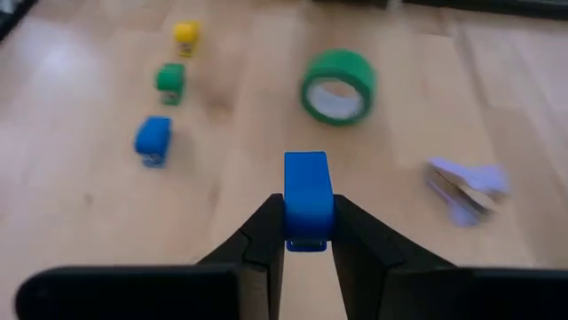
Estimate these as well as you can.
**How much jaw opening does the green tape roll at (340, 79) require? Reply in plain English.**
roughly 5.5 centimeters

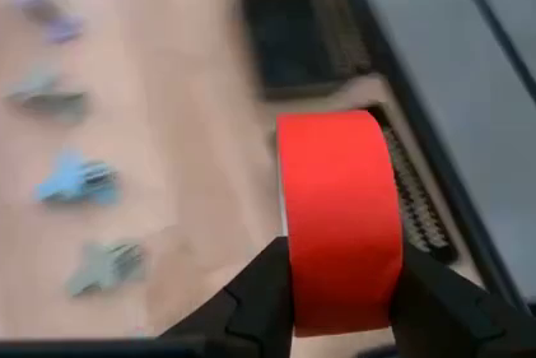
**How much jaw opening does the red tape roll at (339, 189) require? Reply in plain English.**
roughly 2.4 centimeters

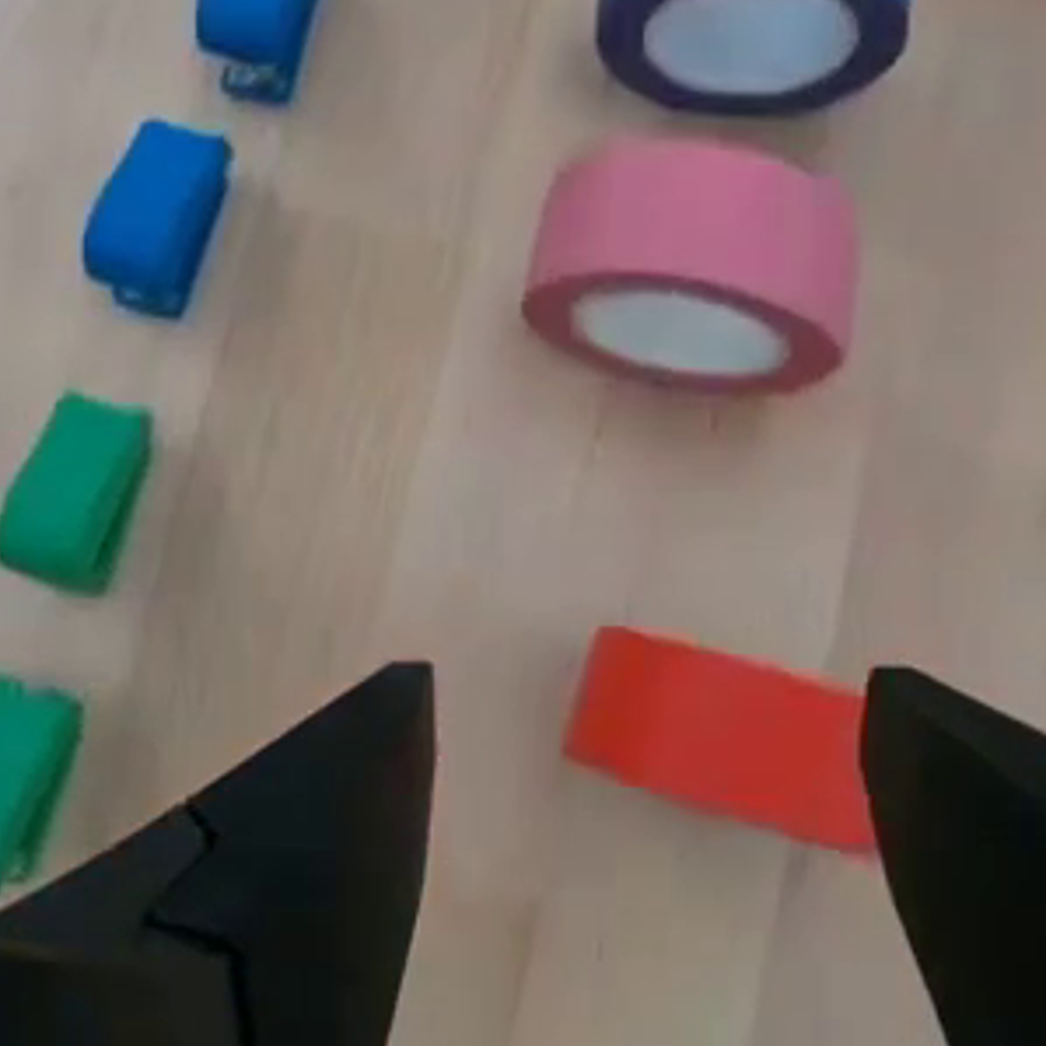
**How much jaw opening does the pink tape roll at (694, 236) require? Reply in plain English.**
roughly 5.7 centimeters

